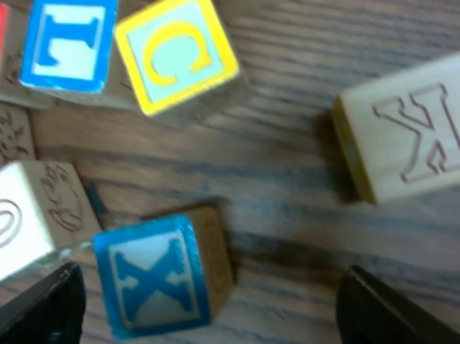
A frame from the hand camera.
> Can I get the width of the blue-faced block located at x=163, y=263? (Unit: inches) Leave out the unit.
1.5
